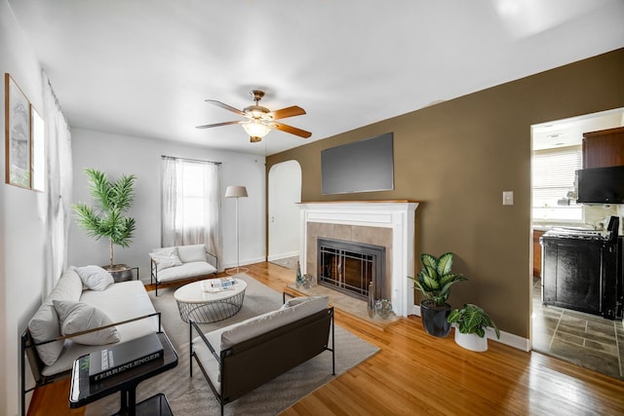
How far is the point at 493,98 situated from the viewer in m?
2.54

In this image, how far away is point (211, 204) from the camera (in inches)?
201

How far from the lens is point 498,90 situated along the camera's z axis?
250 cm

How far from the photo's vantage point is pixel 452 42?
1812mm

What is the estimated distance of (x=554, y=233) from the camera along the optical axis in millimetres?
3410

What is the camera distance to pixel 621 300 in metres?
2.90

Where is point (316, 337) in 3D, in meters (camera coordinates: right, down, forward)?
(0.04, 1.07, 1.98)

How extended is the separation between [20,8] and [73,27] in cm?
23

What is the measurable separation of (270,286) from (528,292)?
3.49m

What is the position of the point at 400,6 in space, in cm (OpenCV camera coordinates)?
(55, -125, 148)

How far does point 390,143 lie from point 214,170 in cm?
364

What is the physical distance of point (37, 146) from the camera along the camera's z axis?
201 centimetres

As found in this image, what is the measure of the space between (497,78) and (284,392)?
3.44 metres

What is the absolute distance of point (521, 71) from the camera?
2.25 m

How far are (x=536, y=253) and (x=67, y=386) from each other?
671cm

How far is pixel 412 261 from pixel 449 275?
2.05 ft

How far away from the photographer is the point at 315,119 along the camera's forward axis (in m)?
3.49

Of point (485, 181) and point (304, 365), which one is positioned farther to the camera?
point (485, 181)

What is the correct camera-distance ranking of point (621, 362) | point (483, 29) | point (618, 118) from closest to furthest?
point (483, 29) < point (621, 362) < point (618, 118)

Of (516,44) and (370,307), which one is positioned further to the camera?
(370,307)

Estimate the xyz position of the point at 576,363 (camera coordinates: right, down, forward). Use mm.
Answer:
(2358, 1390, 2137)

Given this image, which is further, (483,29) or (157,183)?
(157,183)

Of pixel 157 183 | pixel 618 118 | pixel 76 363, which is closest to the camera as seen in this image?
pixel 76 363
